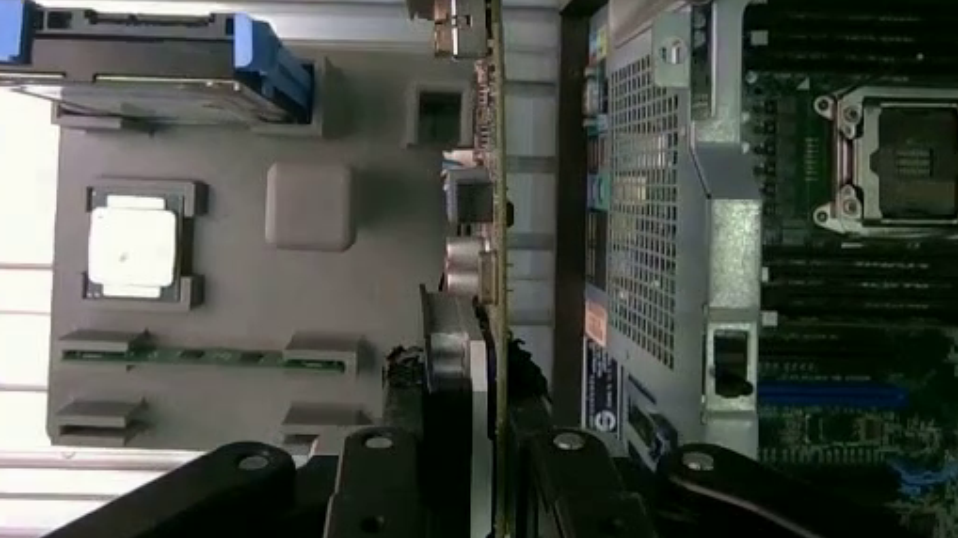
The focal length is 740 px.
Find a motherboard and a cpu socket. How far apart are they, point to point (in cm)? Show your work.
Motherboard: at (885, 115), depth: about 36.6 cm
Cpu socket: at (913, 149), depth: about 36.6 cm
Offset in the image plane: about 2.2 cm
Depth offset = 36.6 - 36.6 = 0.0 cm
Total distance = sqrt(offset in the image plane^2 + depth offset^2) = sqrt(2.2^2 + 0.0^2) = 2.2 cm
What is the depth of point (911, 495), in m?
0.365
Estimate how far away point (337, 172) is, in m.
0.239
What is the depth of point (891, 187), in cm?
36.6
